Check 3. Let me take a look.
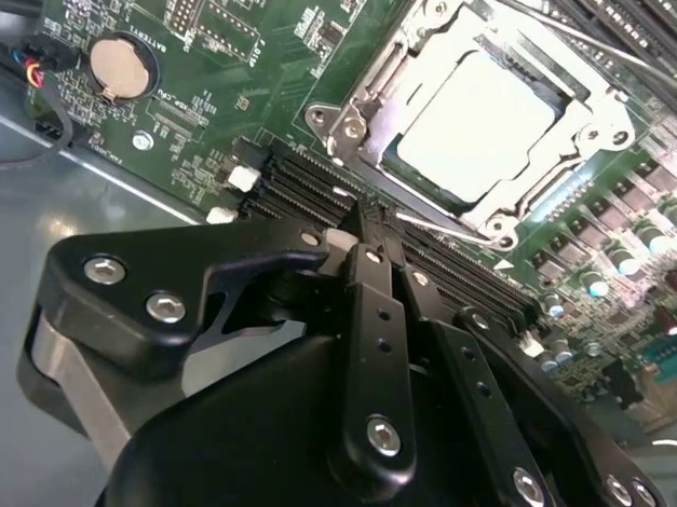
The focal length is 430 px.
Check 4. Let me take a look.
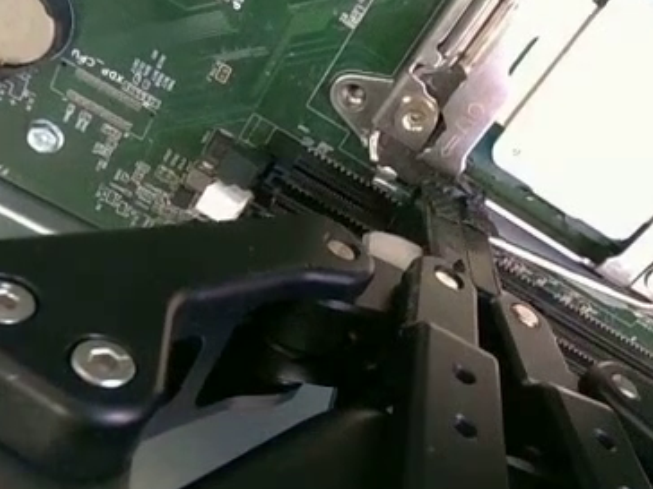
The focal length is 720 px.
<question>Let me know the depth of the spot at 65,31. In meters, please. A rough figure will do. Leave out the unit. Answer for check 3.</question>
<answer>0.14</answer>
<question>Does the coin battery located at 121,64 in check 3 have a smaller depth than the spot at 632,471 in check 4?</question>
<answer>no</answer>
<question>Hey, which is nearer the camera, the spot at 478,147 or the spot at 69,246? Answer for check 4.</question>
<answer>spot at 69,246</answer>
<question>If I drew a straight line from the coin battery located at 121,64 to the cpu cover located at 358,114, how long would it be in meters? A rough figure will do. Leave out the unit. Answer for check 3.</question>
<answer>0.08</answer>
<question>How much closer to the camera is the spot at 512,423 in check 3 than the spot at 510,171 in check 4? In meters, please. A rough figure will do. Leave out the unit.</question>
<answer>0.07</answer>
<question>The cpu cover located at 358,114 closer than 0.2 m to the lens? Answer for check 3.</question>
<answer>yes</answer>
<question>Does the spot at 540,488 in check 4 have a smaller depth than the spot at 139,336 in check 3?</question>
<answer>no</answer>
